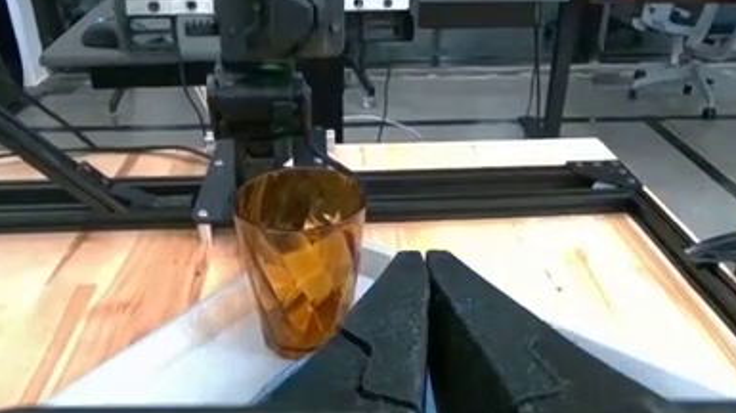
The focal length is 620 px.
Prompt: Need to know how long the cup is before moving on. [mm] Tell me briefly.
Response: It comes to about 130mm.

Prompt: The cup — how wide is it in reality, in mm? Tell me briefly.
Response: Just about 75mm.

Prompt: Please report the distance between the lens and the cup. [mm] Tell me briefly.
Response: Around 443mm.

